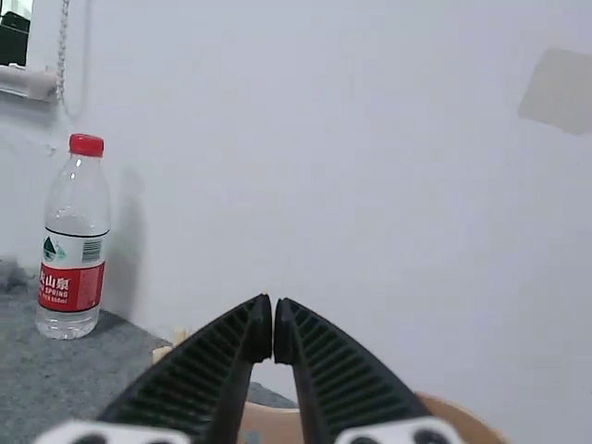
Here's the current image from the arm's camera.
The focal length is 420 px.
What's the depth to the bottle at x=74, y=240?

About 44.6 cm.

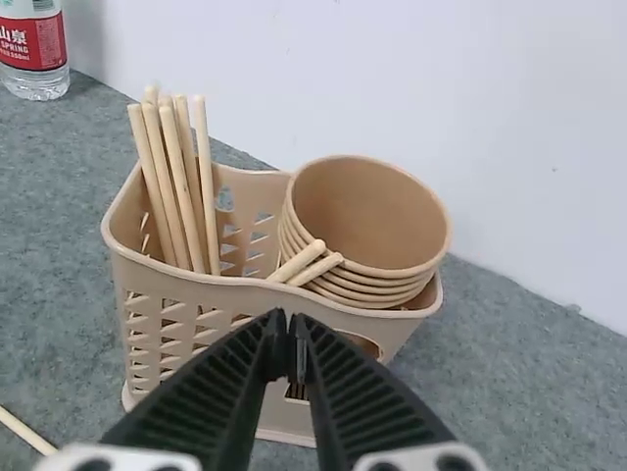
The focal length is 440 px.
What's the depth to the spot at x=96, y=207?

About 36.9 cm.

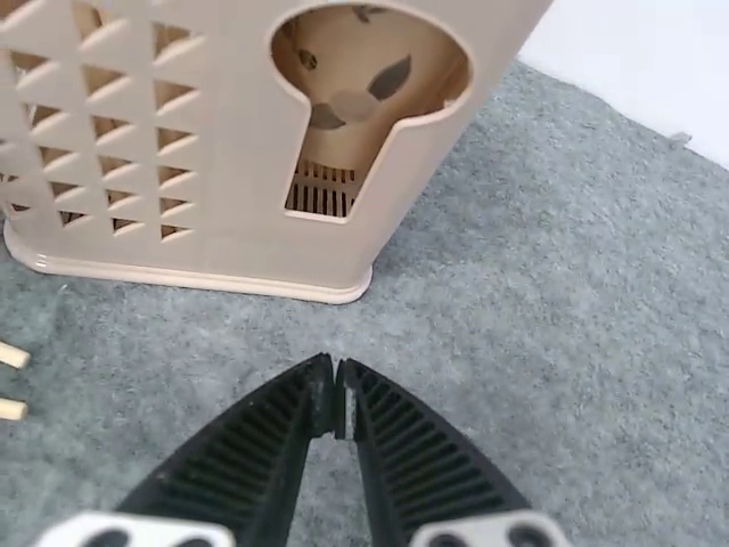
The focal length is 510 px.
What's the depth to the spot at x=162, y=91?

About 13.1 cm.

